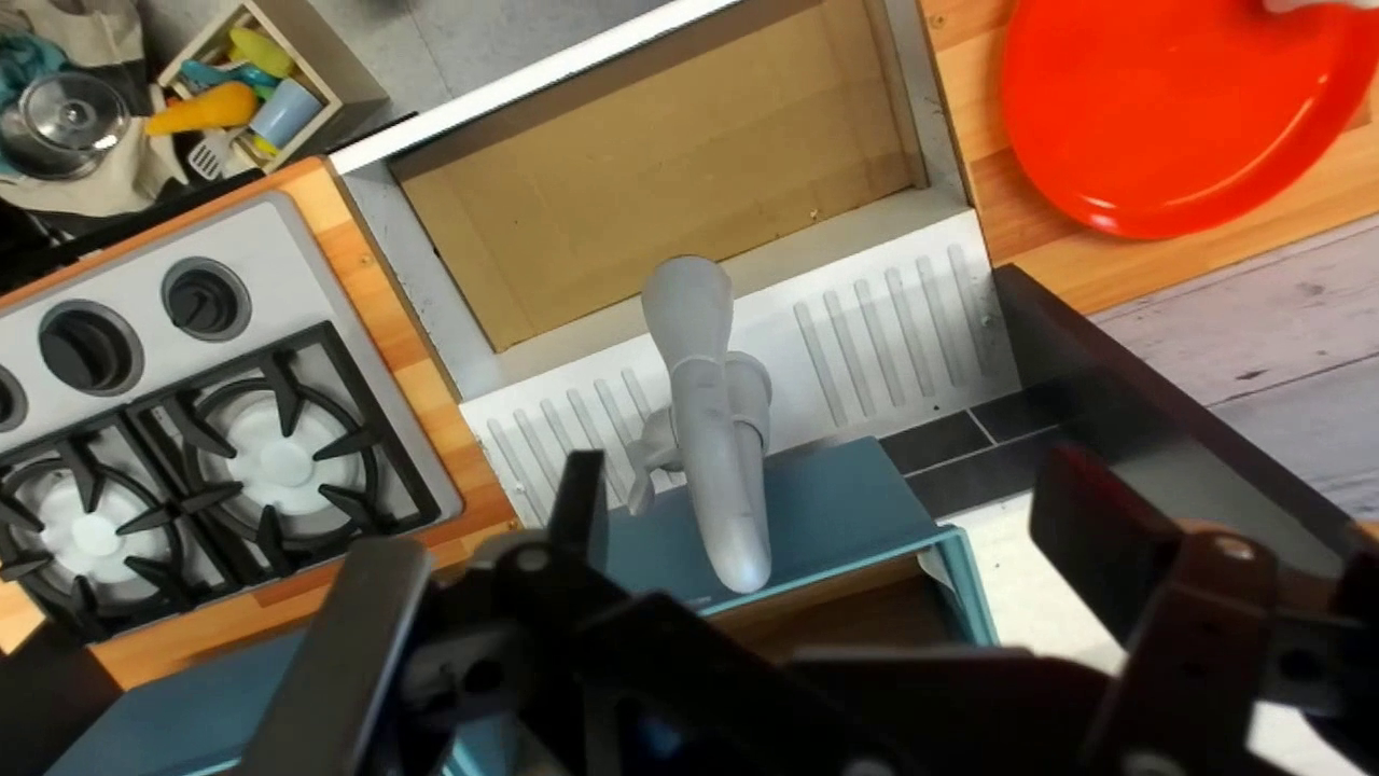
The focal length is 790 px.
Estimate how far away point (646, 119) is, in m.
0.509
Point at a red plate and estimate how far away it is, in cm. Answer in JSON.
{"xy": [1180, 100], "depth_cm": 38.7}
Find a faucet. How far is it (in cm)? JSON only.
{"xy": [706, 434], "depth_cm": 24.9}
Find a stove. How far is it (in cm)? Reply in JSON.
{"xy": [218, 451], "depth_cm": 48.8}
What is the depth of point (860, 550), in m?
0.326
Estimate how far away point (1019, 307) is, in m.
0.411
